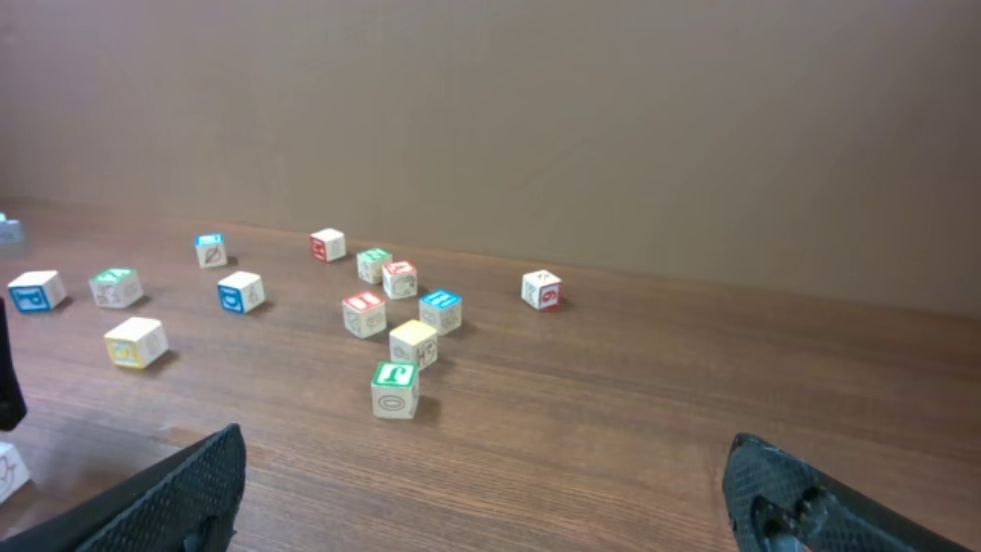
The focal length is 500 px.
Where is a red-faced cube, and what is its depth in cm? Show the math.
Location: (540, 282)
Endpoints: (521, 289), (561, 289)
Span in pixels = 561 − 521 = 40 px
True span ≈ 4.2 cm
Depth = focal length × true span / span in pixels = 500 × 4.2 / 40 = 52.5 cm
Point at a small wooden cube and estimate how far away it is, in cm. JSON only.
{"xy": [138, 338], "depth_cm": 40.2}
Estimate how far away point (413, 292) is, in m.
0.540
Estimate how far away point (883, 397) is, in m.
0.408
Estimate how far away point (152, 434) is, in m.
0.342
